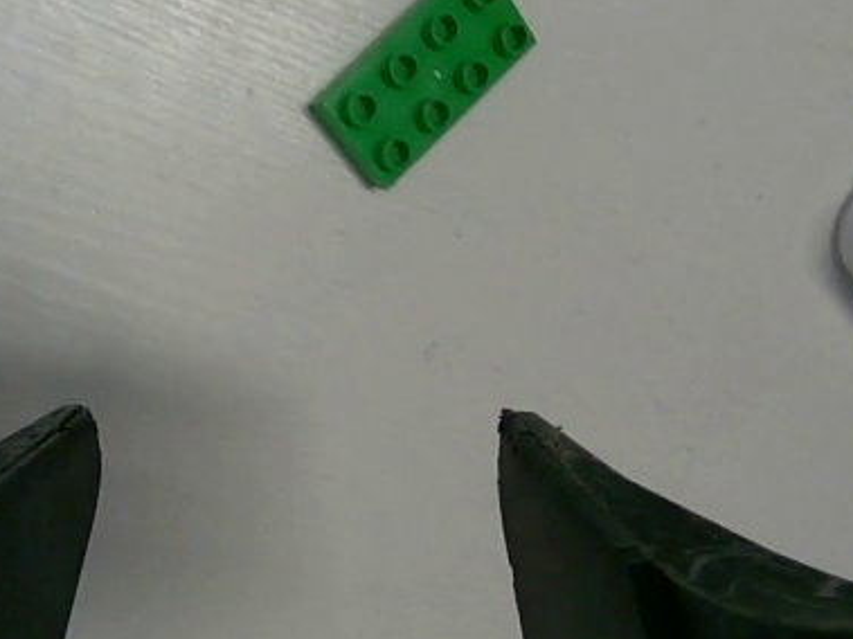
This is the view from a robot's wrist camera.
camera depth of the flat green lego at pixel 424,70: 24.4 centimetres
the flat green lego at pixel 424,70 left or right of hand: right
